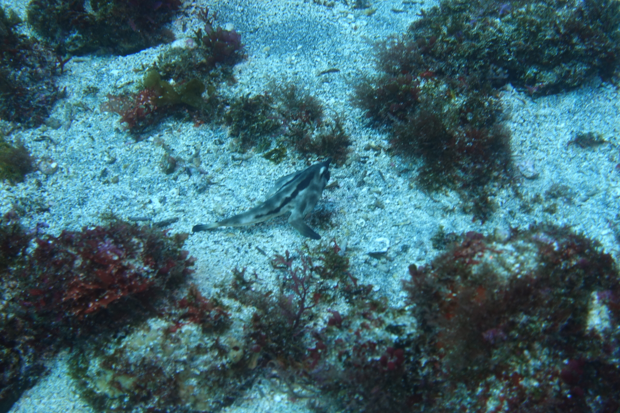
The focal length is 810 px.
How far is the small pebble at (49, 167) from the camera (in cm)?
141.8
